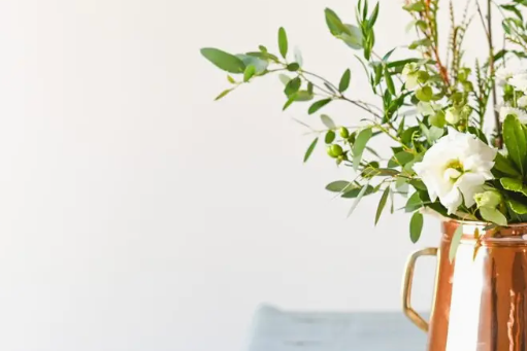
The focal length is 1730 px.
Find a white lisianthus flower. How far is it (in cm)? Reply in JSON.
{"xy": [456, 169], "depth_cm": 148.7}
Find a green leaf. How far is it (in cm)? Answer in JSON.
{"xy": [516, 142], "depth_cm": 150.6}
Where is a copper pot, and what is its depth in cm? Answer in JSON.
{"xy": [523, 317], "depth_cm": 154.7}
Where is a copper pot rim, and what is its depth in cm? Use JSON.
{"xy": [523, 230], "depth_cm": 153.8}
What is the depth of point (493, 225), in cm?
153.9
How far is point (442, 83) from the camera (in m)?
1.562
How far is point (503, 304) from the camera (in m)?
1.551
